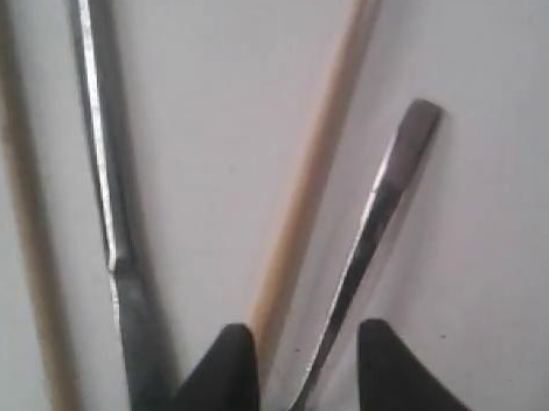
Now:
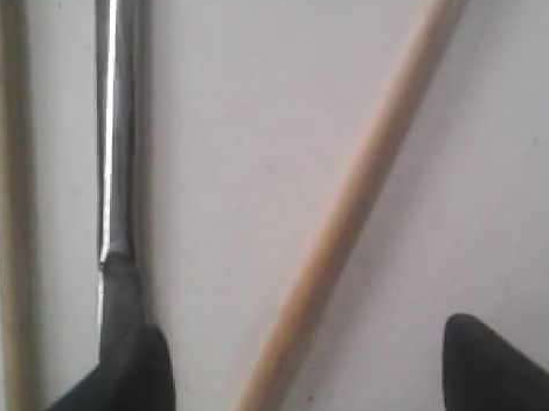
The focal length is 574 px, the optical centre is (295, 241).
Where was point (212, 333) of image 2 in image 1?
[218, 318]
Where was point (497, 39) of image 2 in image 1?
[396, 47]
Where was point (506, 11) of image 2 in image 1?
[399, 25]
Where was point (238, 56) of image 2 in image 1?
[202, 98]
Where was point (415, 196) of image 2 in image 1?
[357, 180]
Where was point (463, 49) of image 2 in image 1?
[372, 60]
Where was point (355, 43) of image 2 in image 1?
[290, 71]
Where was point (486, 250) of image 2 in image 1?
[420, 211]
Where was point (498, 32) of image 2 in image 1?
[396, 42]
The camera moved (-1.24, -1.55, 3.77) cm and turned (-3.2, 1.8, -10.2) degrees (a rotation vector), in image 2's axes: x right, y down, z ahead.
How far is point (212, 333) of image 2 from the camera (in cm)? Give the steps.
Same point in image 1: (218, 318)
Lens distortion: small
With the camera's turn undone = (218, 318) rotated by (3.2, -1.8, 10.2) degrees = (190, 270)
Shift in y = 270 − 333 = -63 px
Pixels from centre = 270 − 241 = 29 px
Depth = (focal length × move down − pixels from centre × move ahead) / shift = (574 × (-1.55) − 29 × 3.77) / (-63) = (-889.7 − 109.33) / (-63) = -999.03 / (-63) = 15.9 cm
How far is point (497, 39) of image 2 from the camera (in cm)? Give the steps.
Same point in image 1: (396, 47)
Lens distortion: small
With the camera's turn undone = (396, 47) rotated by (3.2, -1.8, 10.2) degrees = (415, 32)
Shift in x = 415 − 497 = -82 px
Pixels from centre = 415 − 295 = 120 px
Depth = (focal length × move right − pixels from centre × move ahead) / shift = (574 × (-1.24) − 120 × 3.77) / (-82) = (-711.76 − 452.4) / (-82) = -1164.16 / (-82) = 14.2 cm
